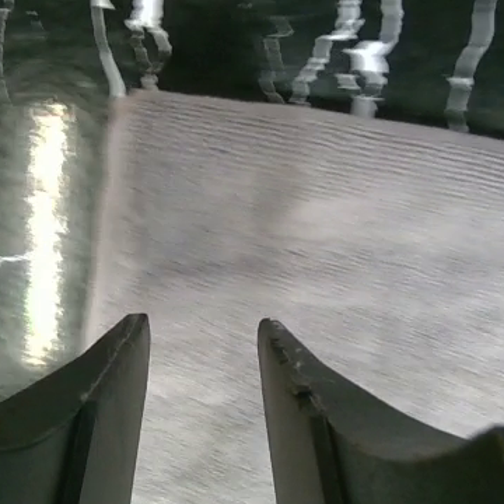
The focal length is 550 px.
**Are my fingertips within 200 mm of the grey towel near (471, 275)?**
Yes.

